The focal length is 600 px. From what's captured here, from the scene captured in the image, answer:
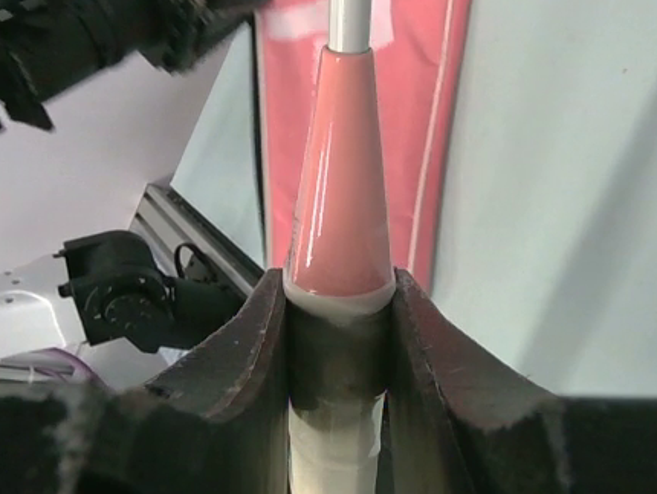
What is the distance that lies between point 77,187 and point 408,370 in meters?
0.751

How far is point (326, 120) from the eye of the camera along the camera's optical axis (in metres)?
0.100

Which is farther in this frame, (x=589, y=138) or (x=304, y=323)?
(x=589, y=138)

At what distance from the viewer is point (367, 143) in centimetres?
10.2

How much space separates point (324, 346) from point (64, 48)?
0.332m

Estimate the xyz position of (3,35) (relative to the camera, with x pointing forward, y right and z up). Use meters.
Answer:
(0.348, -0.190, 0.124)

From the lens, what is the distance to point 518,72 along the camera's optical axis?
0.380 metres

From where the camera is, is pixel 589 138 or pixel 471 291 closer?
pixel 589 138

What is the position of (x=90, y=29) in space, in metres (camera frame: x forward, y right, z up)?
(0.374, -0.150, 0.138)

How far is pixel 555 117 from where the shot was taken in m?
0.352

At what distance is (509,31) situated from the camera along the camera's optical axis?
15.49 inches

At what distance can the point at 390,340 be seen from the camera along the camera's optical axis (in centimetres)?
12.5

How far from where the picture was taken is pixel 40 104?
1.228 feet

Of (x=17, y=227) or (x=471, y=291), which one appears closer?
(x=471, y=291)

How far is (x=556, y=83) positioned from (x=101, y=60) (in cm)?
29.1

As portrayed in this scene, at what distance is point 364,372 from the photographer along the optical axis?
0.122 meters

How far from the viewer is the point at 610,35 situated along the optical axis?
0.336 meters

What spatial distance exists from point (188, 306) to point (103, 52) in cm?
22.1

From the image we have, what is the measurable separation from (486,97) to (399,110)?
0.071 metres

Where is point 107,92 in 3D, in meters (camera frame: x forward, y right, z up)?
(0.732, -0.271, 0.190)

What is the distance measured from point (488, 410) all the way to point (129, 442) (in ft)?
0.140

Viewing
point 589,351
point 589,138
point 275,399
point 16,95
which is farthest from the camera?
point 16,95

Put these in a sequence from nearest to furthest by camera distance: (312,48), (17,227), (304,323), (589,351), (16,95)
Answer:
(304,323), (589,351), (16,95), (312,48), (17,227)
